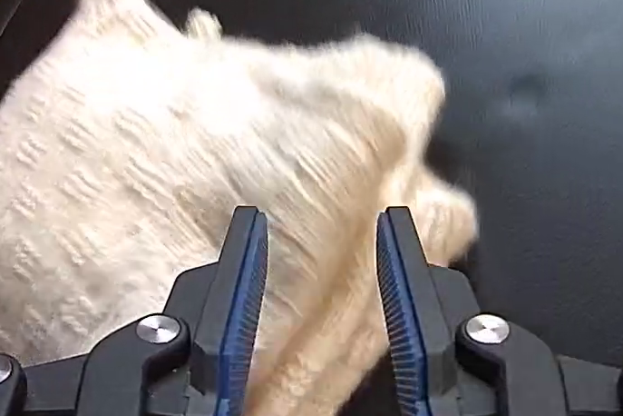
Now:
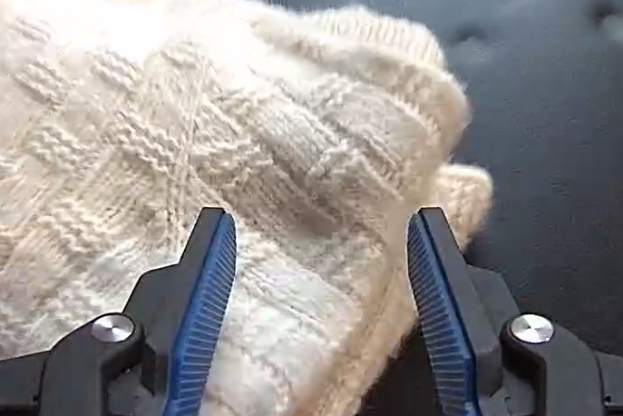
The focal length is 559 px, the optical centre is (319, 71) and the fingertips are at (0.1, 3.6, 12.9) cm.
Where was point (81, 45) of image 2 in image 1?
[107, 104]
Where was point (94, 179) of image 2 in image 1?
[102, 208]
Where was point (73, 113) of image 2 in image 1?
[94, 158]
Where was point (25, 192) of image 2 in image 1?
[53, 221]
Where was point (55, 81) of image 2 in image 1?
[85, 134]
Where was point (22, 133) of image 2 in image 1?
[58, 177]
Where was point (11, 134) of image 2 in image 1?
[50, 178]
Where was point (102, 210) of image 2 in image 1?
[102, 230]
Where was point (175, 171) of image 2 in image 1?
[159, 198]
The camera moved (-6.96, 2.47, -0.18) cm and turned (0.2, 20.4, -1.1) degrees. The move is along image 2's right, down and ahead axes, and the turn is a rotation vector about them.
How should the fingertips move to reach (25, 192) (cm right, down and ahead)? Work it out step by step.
In image 1: (53, 221)
Lens distortion: too large to triangulate
Estimated depth ≈ 12.0 cm
Right of the camera ≈ -7.1 cm
Down from the camera ≈ 2.9 cm
Offset = (right, down, depth) − fingertips = (-7.1, 2.9, 12.0) − (0.1, 3.6, 12.9) = (-7.2, -0.7, -0.9) cm
Between the fingers? no
